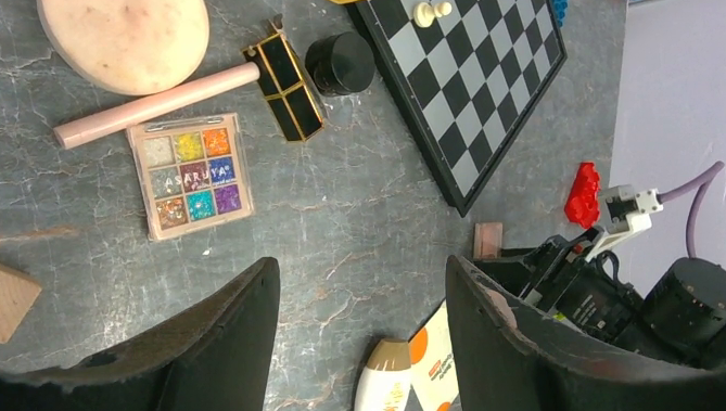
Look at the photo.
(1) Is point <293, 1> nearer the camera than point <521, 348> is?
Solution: no
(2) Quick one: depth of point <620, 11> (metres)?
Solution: 0.823m
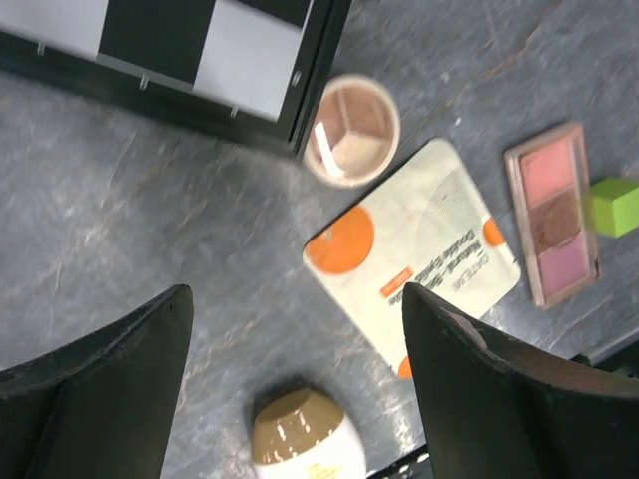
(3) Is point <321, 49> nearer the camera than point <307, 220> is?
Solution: yes
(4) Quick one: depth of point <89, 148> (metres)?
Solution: 0.179m
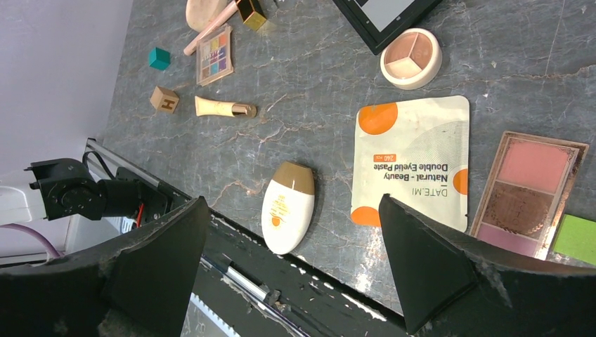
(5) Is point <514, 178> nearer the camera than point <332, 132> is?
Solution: yes
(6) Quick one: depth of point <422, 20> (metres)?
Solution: 0.269m
